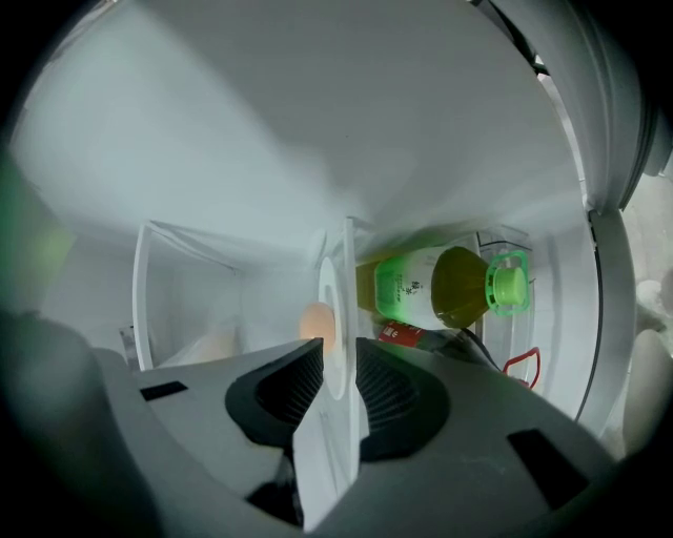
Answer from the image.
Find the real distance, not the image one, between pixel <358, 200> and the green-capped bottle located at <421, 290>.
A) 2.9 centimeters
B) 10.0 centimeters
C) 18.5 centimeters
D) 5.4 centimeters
B) 10.0 centimeters
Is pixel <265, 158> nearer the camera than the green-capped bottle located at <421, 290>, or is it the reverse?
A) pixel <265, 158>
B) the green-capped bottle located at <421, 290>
A) pixel <265, 158>
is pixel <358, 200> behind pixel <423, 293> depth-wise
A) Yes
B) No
B) No
